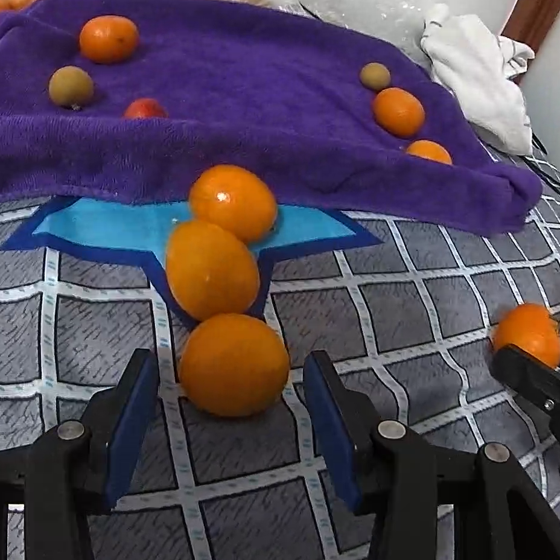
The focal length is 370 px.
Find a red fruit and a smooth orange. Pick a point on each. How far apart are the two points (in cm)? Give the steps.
Red fruit: at (144, 108), depth ≈ 16.2 cm
Smooth orange: at (235, 364), depth ≈ 10.4 cm
Gap in the image plane ≈ 11.1 cm
Depth gap = 16.2 − 10.4 = 5.8 cm
Total distance = √(gap in the image plane² + depth gap²) = √(11.1² + 5.8²) = 12.5 cm
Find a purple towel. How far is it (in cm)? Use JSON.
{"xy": [258, 89], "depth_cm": 23.4}
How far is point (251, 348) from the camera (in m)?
0.107
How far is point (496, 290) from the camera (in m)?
0.183
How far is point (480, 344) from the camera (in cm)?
15.7
